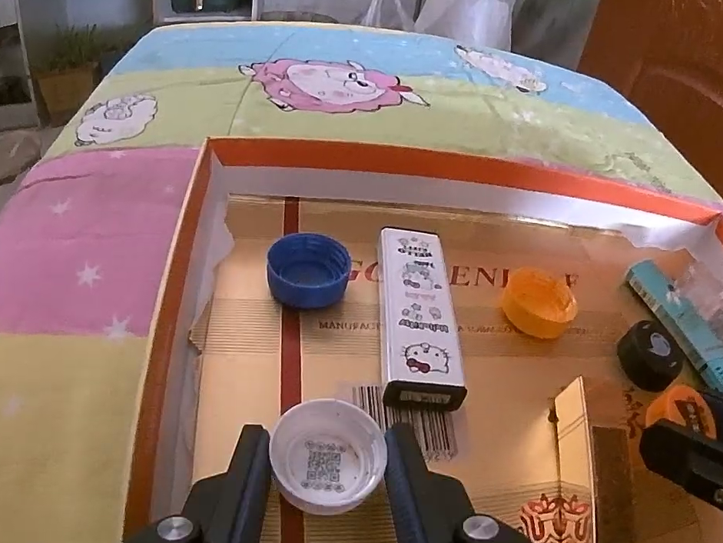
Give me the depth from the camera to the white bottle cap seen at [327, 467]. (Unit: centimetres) That's 12.2 centimetres.
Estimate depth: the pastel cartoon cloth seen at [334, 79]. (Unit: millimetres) The depth is 318 millimetres.
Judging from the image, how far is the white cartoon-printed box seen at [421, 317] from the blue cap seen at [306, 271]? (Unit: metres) roughly 0.045 metres
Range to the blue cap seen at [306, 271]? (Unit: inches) That's 6.7 inches.
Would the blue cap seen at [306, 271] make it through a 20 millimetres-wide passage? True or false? false
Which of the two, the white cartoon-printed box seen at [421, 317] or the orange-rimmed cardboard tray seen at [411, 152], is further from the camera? That would be the orange-rimmed cardboard tray.
